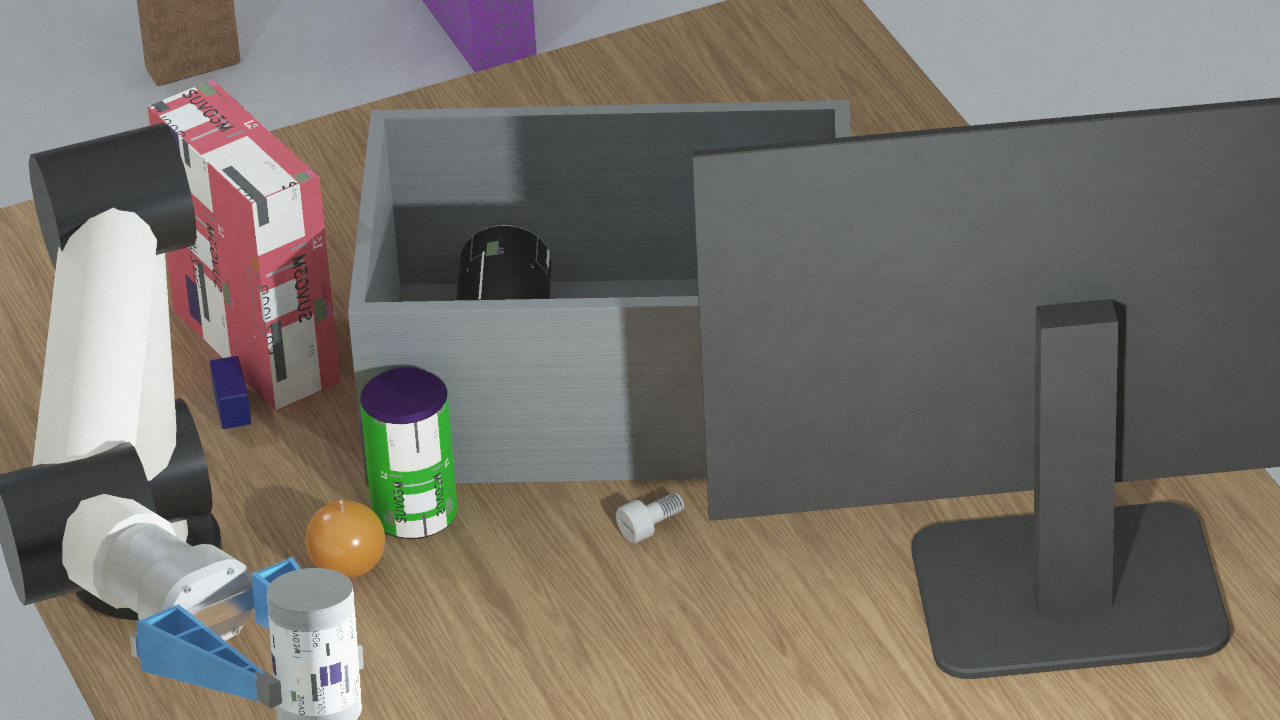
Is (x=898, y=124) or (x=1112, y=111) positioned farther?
(x=1112, y=111)

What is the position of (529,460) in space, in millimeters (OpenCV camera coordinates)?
(-85, 78, 3816)

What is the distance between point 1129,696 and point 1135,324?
0.917 feet

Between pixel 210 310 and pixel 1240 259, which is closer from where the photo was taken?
pixel 1240 259

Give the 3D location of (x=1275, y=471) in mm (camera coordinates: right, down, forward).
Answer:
(611, 107, 4754)

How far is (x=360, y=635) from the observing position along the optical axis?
3.698 m

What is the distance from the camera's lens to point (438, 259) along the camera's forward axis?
157.85 inches

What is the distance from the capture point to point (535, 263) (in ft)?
12.920

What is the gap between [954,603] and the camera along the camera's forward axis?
3.682 metres

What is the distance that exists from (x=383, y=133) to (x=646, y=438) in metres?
0.336

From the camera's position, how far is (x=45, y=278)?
405.9 centimetres

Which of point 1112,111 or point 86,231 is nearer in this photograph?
point 86,231

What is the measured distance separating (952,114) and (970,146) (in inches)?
29.84

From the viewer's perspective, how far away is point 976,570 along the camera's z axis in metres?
3.710

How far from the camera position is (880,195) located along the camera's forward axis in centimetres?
344.7

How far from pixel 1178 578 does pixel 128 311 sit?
83.5 centimetres

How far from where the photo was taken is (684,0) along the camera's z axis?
5420mm
